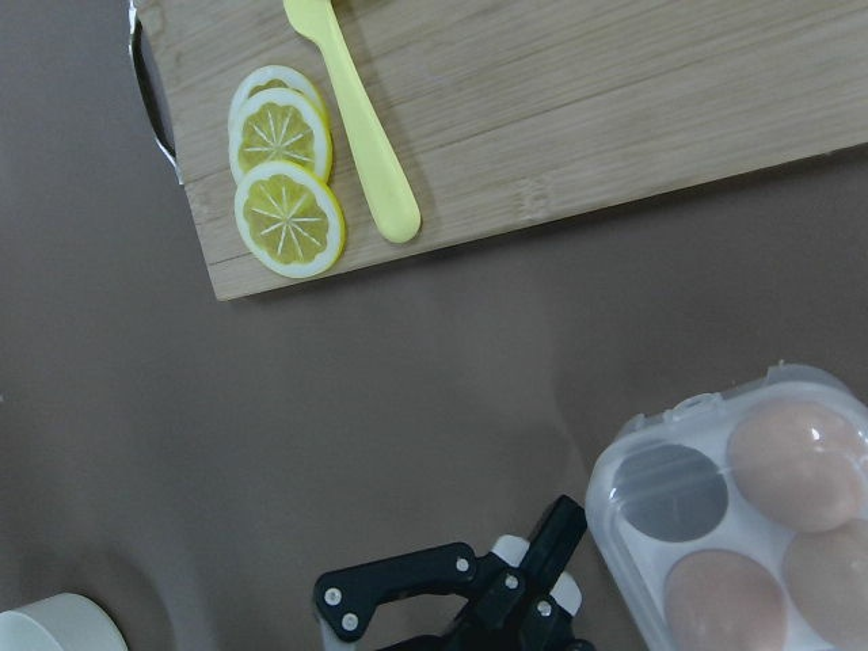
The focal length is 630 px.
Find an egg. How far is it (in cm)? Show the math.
Location: (724, 600)
Edge pixels: (665, 600), (784, 600)
Size in the image = 784 - 665 = 119 px
Real size ≈ 4.1 cm
Depth = focal length × real size / size in the image = 630 × 4.1 / 119 = 21.7 cm
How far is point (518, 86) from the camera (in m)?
0.25
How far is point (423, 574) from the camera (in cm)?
21.9
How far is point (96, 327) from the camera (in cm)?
41.7
